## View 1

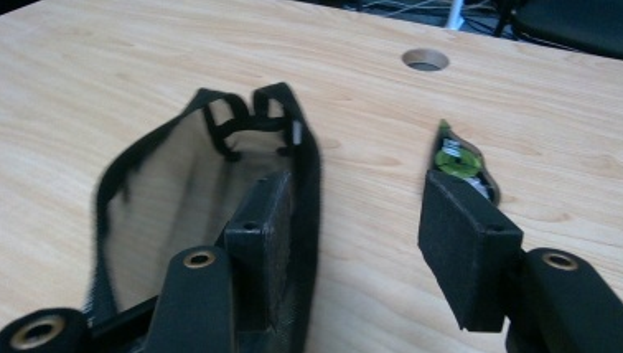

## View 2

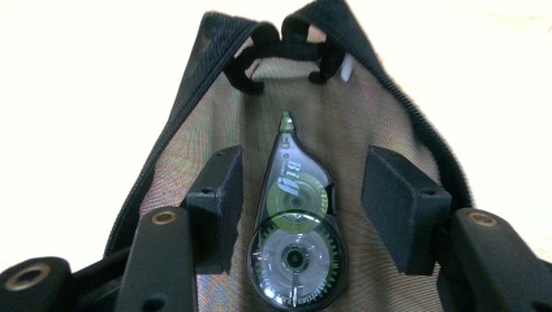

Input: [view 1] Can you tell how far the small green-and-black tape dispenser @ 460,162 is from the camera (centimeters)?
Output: That's 25.0 centimeters.
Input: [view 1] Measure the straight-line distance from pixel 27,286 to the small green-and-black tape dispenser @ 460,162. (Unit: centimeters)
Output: They're about 28.6 centimeters apart.
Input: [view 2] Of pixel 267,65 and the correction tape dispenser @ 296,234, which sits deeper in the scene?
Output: Pixel 267,65 is the farther one.
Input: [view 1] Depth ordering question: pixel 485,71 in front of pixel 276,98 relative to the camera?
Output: no
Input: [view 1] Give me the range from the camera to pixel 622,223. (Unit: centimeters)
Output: About 22.6 centimeters from the camera.
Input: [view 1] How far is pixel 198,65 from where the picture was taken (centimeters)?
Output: The camera is 39.0 centimeters from pixel 198,65.
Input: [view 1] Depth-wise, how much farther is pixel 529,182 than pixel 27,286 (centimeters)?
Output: Approximately 4.0 centimeters.
